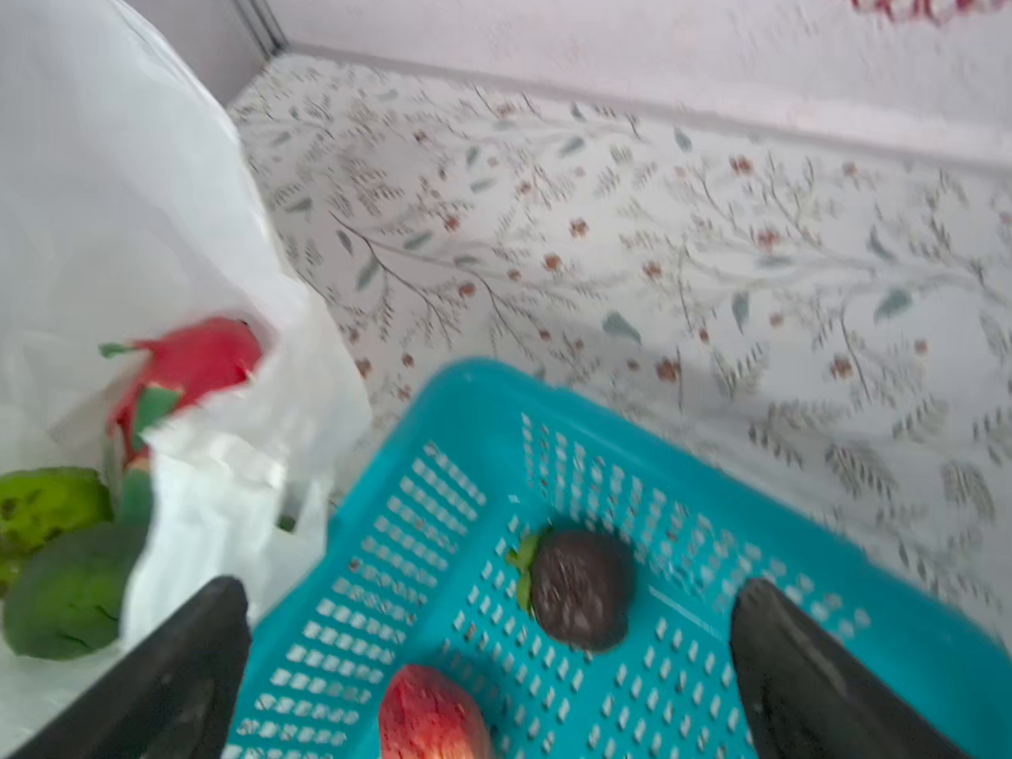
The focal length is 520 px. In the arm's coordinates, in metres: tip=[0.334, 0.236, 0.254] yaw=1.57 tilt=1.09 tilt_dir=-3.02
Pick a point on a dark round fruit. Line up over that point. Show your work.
Dark round fruit: pixel (583, 571)
Spot straight below the gripper: (591, 670)
Offset right in the image ≈ 0.004 m
Offset up in the image ≈ 0.037 m
Image right, in the arm's axes = (cos(yaw), sin(yaw)) = (cos(1.57), sin(1.57)) = (0.001, 1.000)
Image up, in the arm's axes = (-sin(yaw), cos(yaw)) = (-1.000, 0.001)
Move = offset right × image right + offset up × image up = 0.004 × (0.001, 1.000) + 0.037 × (-1.000, 0.001) = (-0.037, 0.004) m
New position = tip + move = (0.334, 0.236) + (-0.037, 0.004) = (0.297, 0.240) m
Distance to move = √((-0.037)² + 0.004²) = 0.037 m
Already lined up (within 0.02 m)? 0.037 ≥ 0.02, so no
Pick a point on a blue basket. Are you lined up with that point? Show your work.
Blue basket: pixel (505, 454)
Spot straight below the gripper: (591, 670)
Offset right in the image ≈ -0.037 m
Offset up in the image ≈ 0.102 m
Image right, in the arm's axes = (cos(yaw), sin(yaw)) = (cos(1.57), sin(1.57)) = (0.001, 1.000)
Image up, in the arm's axes = (-sin(yaw), cos(yaw)) = (-1.000, 0.001)
Move = offset right × image right + offset up × image up = -0.037 × (0.001, 1.000) + 0.102 × (-1.000, 0.001) = (-0.102, -0.037) m
New position = tip + move = (0.334, 0.236) + (-0.102, -0.037) = (0.232, 0.199) m
Distance to move = √((-0.102)² + (-0.037)²) = 0.109 m
Lined up (within 0.02 m)? 0.109 ≥ 0.02, so no
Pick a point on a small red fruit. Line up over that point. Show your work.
Small red fruit: pixel (431, 730)
Spot straight below the gripper: (591, 670)
Offset right in the image ≈ -0.076 m
Offset up in the image ≈ -0.023 m
Image right, in the arm's axes = (cos(yaw), sin(yaw)) = (cos(1.57), sin(1.57)) = (0.001, 1.000)
Image up, in the arm's axes = (-sin(yaw), cos(yaw)) = (-1.000, 0.001)
Move = offset right × image right + offset up × image up = -0.076 × (0.001, 1.000) + (-0.023) × (-1.000, 0.001) = (0.023, -0.076) m
New position = tip + move = (0.334, 0.236) + (0.023, -0.076) = (0.357, 0.160) m
Distance to move = √(0.023² + (-0.076)²) = 0.079 m
Already lined up (within 0.02 m)? 0.079 ≥ 0.02, so no
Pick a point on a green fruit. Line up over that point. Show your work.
Green fruit: pixel (26, 506)
Spot straight below the gripper: (591, 670)
Offset right in the image ≈ -0.295 m
Offset up in the image ≈ 0.073 m
Image right, in the arm's axes = (cos(yaw), sin(yaw)) = (cos(1.57), sin(1.57)) = (0.001, 1.000)
Image up, in the arm's axes = (-sin(yaw), cos(yaw)) = (-1.000, 0.001)
Move = offset right × image right + offset up × image up = -0.295 × (0.001, 1.000) + 0.073 × (-1.000, 0.001) = (-0.073, -0.295) m
New position = tip + move = (0.334, 0.236) + (-0.073, -0.295) = (0.261, -0.059) m
Distance to move = √((-0.073)² + (-0.295)²) = 0.304 m
Already lined up (within 0.02 m)? 0.304 ≥ 0.02, so no
